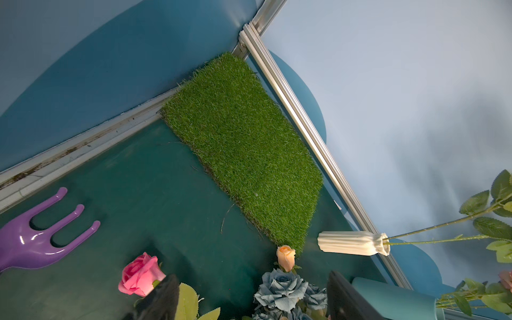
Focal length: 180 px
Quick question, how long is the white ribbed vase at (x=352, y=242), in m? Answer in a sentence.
Physically, the white ribbed vase at (x=352, y=242) is about 0.165m in length.
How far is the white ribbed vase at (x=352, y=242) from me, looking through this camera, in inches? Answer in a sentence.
In camera coordinates, the white ribbed vase at (x=352, y=242) has a depth of 18.5in.
